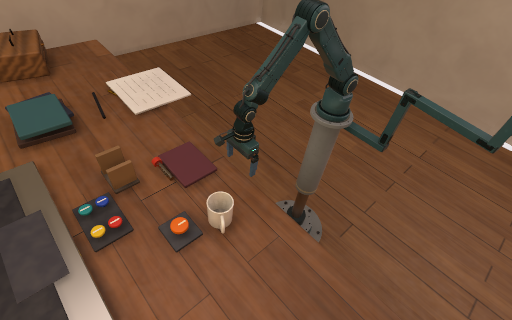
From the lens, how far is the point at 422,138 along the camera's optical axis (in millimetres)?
2618

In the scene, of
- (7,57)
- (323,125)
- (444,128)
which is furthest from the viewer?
(444,128)

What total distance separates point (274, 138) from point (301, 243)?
61.83 inches

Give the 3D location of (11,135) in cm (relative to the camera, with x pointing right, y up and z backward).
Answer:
(-99.3, 10.0, -112.8)

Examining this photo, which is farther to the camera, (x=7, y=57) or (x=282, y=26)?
(x=282, y=26)

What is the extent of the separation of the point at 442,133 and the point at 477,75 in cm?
61.8

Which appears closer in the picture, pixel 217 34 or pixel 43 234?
pixel 43 234

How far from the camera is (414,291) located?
5.208 feet

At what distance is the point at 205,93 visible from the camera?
2801 millimetres

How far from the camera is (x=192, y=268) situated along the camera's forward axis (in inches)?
32.33

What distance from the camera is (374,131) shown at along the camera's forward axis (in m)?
2.62

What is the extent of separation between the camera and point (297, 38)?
73.3cm

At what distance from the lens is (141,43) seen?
3281mm

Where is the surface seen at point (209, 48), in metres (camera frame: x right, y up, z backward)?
(-0.590, 1.416, -3.525)

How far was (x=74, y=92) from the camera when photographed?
4.501 feet

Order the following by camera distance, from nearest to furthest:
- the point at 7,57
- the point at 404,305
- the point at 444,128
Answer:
the point at 7,57 < the point at 404,305 < the point at 444,128

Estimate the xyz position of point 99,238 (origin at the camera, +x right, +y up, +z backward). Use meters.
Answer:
(-0.477, -0.239, -0.846)

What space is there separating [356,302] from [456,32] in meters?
2.90

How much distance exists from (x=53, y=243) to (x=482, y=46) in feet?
11.14

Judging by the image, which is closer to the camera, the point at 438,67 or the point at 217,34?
the point at 438,67

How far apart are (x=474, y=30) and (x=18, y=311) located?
137.87 inches

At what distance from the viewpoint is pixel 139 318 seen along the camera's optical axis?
71.8cm

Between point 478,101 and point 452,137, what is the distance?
458 millimetres
